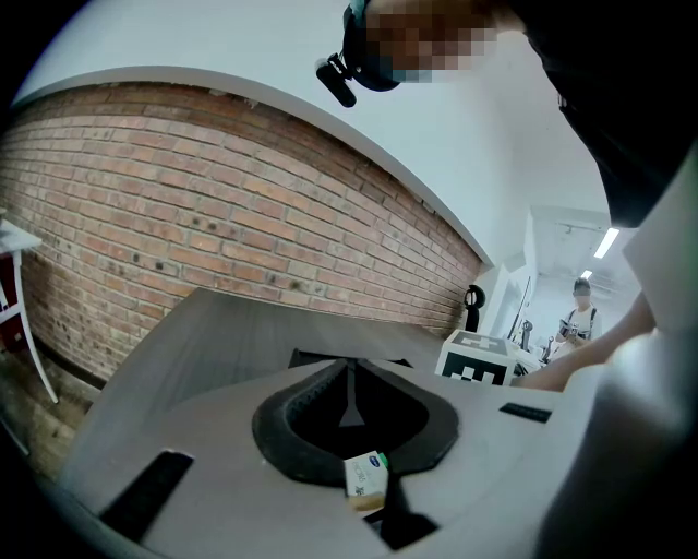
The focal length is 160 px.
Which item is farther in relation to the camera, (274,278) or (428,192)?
(428,192)

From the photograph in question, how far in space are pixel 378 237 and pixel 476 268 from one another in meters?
1.15

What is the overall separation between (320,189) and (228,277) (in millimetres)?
460

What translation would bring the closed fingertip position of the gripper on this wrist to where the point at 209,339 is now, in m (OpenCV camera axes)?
(-0.311, 0.076, 0.170)

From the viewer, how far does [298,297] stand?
0.63 meters

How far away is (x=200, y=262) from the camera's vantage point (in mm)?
439

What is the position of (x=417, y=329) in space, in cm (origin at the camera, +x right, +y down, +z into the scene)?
(39.6, 29.6, 91.5)

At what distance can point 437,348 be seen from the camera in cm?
70.1

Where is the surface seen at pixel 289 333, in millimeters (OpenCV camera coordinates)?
(-173, 155, 442)

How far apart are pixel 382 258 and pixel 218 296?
685 millimetres

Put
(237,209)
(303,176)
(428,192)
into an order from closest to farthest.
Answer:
1. (237,209)
2. (303,176)
3. (428,192)

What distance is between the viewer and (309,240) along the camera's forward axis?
0.60 metres

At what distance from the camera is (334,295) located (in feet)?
2.31

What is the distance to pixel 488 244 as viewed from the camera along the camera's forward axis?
1.01m

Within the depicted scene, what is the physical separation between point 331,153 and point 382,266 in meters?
0.54

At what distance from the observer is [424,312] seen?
1.04 m

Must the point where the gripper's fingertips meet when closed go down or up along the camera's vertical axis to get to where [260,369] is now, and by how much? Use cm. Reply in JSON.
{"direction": "down", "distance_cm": 12.2}

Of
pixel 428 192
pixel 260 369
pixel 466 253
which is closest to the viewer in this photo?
pixel 260 369

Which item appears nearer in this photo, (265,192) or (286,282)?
(265,192)

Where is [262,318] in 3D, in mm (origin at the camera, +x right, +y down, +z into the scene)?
(-269, 119, 462)

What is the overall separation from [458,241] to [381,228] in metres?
0.71

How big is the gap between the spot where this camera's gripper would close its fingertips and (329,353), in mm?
348

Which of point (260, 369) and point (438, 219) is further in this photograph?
point (438, 219)

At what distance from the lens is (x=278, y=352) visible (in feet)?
1.14

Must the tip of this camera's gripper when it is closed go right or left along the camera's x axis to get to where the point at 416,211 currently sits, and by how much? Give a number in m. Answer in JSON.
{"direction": "right", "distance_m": 0.339}

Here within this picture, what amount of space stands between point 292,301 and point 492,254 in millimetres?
1486

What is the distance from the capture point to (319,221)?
1.958ft
